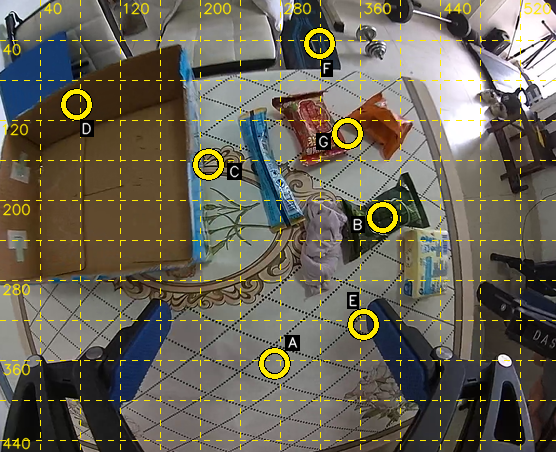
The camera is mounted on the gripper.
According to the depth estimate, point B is 28.6 centimetres from the camera.
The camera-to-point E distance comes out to 31.3 centimetres.
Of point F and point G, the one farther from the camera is point F.
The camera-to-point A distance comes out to 29.7 centimetres.
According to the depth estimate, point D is 23.7 centimetres from the camera.
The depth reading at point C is 31.6 centimetres.
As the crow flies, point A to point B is 23.4 centimetres.
